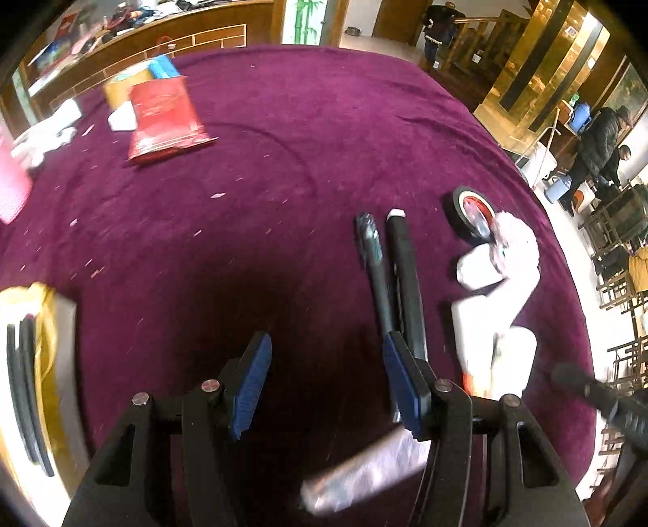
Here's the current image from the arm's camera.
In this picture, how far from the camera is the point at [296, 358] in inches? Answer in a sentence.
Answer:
The distance from the camera to the point at [296, 358] is 5.6 inches.
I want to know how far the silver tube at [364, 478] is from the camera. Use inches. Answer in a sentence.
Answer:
Seen from the camera, the silver tube at [364, 478] lies at a depth of 4.1 inches.
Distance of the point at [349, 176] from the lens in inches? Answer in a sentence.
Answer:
The distance between the camera and the point at [349, 176] comes out to 8.0 inches.
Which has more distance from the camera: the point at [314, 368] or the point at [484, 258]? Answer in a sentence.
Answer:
Between the point at [484, 258] and the point at [314, 368], the more distant from the lens is the point at [484, 258].
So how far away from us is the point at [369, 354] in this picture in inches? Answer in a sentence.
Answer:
In camera coordinates, the point at [369, 354] has a depth of 5.8 inches.
